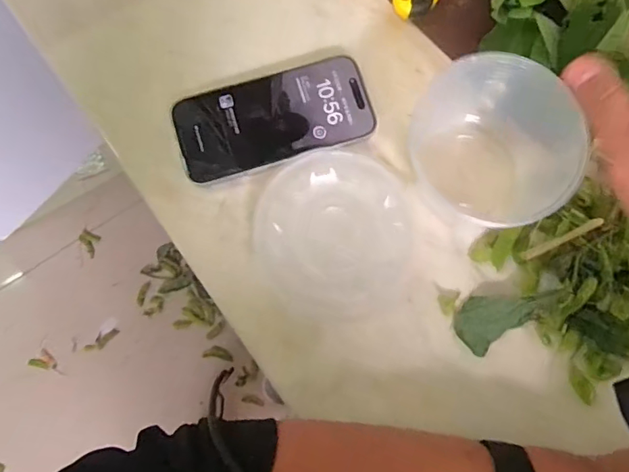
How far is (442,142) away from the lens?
37.6 cm

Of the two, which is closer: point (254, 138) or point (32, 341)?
point (254, 138)

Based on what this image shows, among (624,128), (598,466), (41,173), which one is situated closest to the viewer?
(624,128)

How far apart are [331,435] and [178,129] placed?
240 millimetres

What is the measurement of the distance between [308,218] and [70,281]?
981 millimetres

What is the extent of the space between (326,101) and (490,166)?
0.441 feet

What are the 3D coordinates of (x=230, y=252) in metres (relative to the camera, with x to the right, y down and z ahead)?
(-0.062, 0.012, 0.377)

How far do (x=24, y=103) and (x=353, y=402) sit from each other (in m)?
1.092

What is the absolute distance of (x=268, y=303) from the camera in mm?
367

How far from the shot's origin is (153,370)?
1153mm

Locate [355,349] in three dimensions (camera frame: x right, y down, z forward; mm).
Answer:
(28, 79, 354)

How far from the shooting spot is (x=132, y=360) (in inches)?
45.31

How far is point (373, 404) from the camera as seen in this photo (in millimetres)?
363

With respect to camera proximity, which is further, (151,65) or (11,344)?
(11,344)

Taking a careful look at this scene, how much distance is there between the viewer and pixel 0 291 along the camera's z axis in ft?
3.790

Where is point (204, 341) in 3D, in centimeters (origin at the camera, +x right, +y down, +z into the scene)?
(-25.3, 24.2, 118.1)

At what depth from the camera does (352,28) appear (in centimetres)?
40.6

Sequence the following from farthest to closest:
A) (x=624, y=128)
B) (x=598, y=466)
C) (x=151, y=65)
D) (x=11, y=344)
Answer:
(x=11, y=344) → (x=151, y=65) → (x=598, y=466) → (x=624, y=128)

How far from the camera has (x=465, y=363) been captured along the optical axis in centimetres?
36.3

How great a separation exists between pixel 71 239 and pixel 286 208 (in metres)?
1.018

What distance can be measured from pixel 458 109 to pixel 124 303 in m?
0.994

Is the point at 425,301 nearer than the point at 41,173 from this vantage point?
Yes

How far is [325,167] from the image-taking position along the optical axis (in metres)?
0.369
